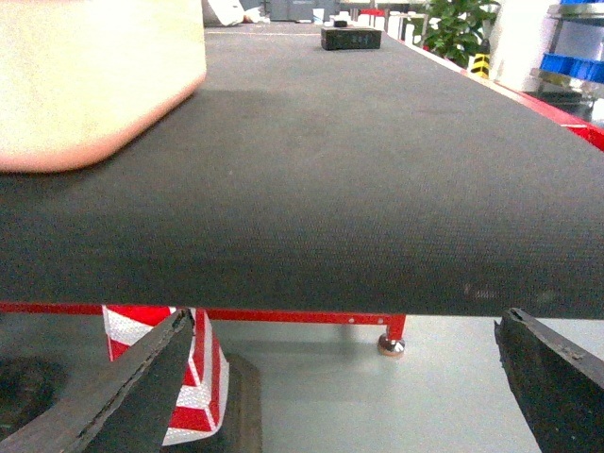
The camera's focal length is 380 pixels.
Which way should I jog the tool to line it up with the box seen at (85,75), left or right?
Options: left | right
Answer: left
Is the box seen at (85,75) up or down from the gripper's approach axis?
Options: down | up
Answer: up
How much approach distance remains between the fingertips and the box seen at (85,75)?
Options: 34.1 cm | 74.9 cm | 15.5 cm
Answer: 15.5 cm
